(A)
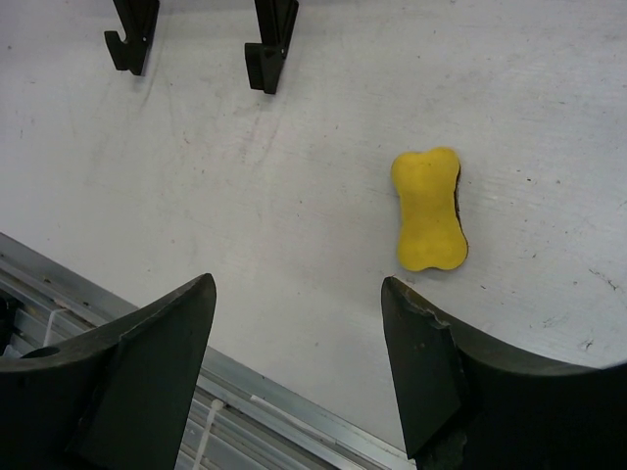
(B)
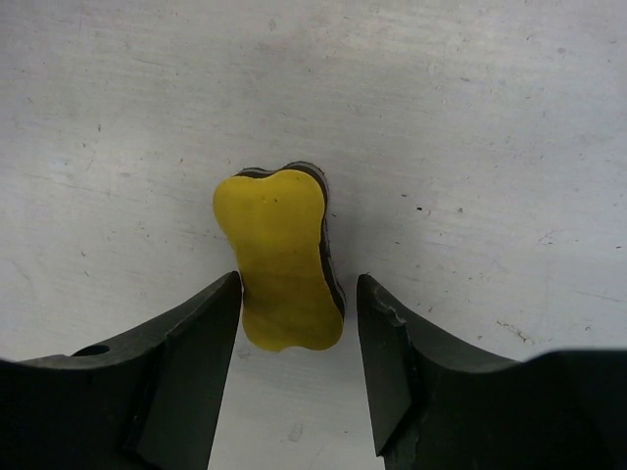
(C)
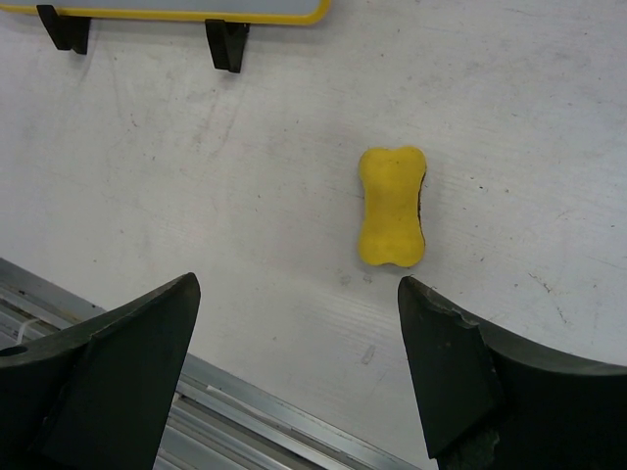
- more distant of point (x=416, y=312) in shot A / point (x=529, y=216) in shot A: point (x=529, y=216) in shot A
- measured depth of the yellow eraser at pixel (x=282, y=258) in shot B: 13.8 cm
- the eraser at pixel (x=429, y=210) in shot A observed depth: 22.6 cm
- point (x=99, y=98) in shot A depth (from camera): 37.7 cm
